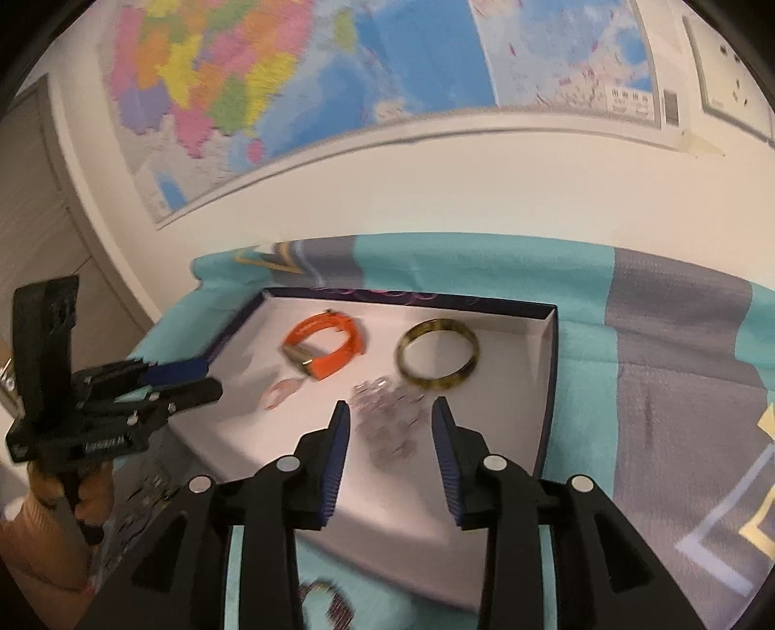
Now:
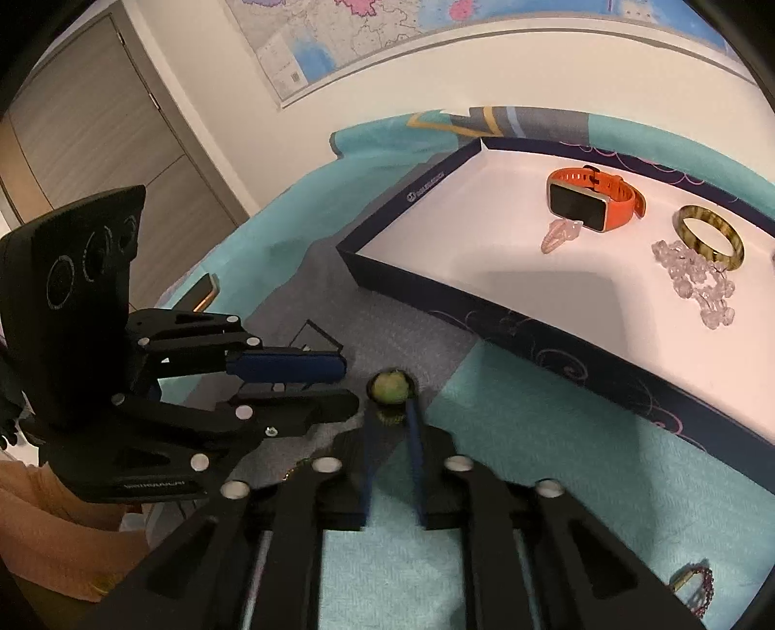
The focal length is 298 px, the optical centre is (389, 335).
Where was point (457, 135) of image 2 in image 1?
[270, 269]
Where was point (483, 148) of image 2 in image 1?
[267, 297]
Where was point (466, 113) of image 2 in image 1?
[271, 250]
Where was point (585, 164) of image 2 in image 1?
[329, 305]
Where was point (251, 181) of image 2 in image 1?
[148, 286]
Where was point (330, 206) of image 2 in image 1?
[176, 352]
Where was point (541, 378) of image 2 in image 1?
hidden
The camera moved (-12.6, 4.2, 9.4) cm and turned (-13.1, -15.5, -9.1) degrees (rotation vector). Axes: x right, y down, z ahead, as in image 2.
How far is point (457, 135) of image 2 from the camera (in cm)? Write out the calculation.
Match in image 1: (270, 269)
Lens distortion: too large to triangulate
Depth by eye ≈ 30.1 cm
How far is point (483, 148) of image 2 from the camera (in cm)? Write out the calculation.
Match in image 1: (267, 297)
Lens distortion: too large to triangulate
Depth by eye ≈ 22.9 cm
